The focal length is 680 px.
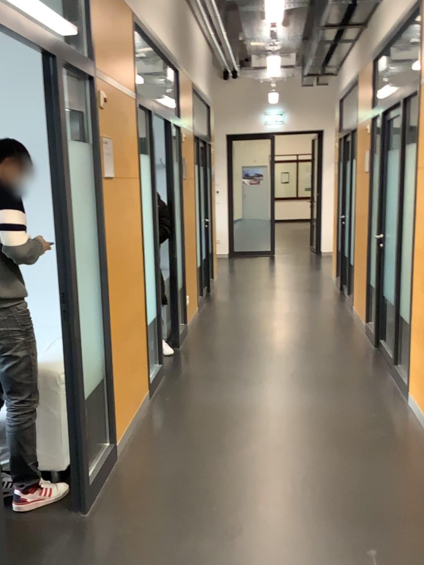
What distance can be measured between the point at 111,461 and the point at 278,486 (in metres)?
0.96

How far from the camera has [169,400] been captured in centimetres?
485

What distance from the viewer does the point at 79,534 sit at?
297 centimetres

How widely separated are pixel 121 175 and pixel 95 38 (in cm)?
73

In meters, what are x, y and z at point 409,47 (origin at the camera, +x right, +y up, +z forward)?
(1.37, 1.63, 4.84)

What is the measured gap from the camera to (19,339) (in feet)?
10.1

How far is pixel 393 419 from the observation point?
439 cm

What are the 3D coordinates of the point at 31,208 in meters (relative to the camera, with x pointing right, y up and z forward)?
(-0.83, 0.34, 3.12)

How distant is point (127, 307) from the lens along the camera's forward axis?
156 inches

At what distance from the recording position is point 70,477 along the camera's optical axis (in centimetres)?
334

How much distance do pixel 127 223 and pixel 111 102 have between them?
68 centimetres

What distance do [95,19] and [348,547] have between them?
2.90 m

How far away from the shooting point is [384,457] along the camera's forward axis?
3.77 metres

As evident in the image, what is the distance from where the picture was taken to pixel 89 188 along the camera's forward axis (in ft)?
10.5

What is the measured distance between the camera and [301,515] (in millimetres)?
3124

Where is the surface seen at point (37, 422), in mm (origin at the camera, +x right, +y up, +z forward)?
(-858, -691, 3311)
